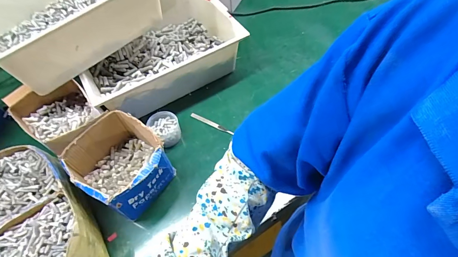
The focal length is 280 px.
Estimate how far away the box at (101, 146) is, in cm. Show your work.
Edges: (82, 132), (157, 197)
Actual span ≈ 18.5 cm
Span in pixels = √((157 − 82)² + (197 − 132)²) = 99 px
Depth = focal length × actual span / span in pixels = 280 × 18.5 / 99 = 52.3 cm
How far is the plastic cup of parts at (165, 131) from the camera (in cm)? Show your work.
Edges: (153, 114), (177, 143)
Actual span ≈ 8.2 cm
Span in pixels = √((177 − 153)² + (143 − 114)²) = 38 px
Depth = focal length × actual span / span in pixels = 280 × 8.2 / 38 = 60.4 cm
